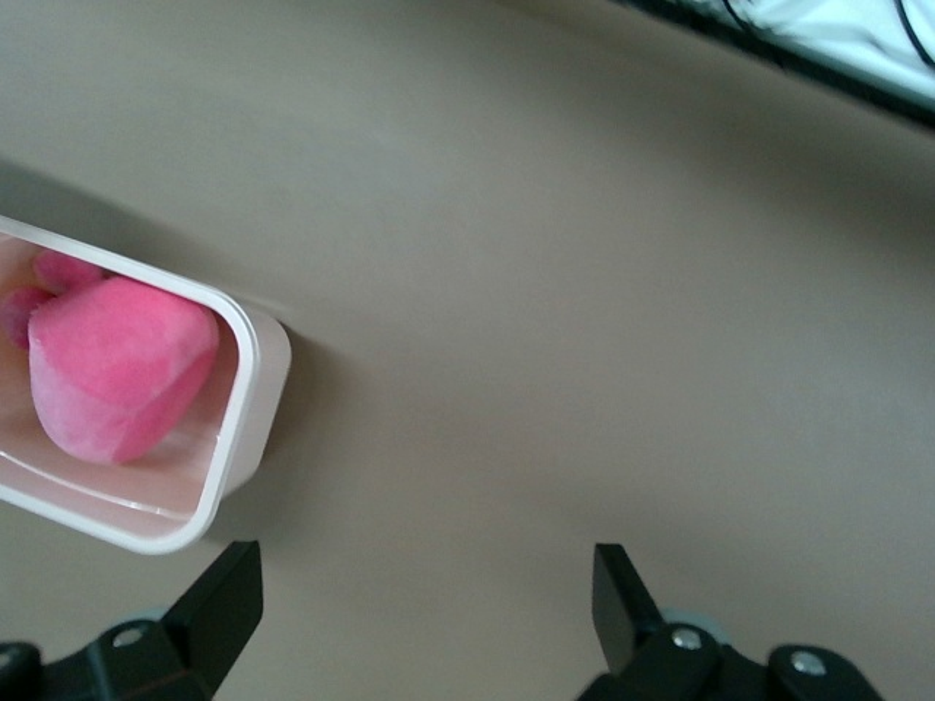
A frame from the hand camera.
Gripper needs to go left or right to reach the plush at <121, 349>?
left
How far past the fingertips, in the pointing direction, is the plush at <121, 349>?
32.6 cm
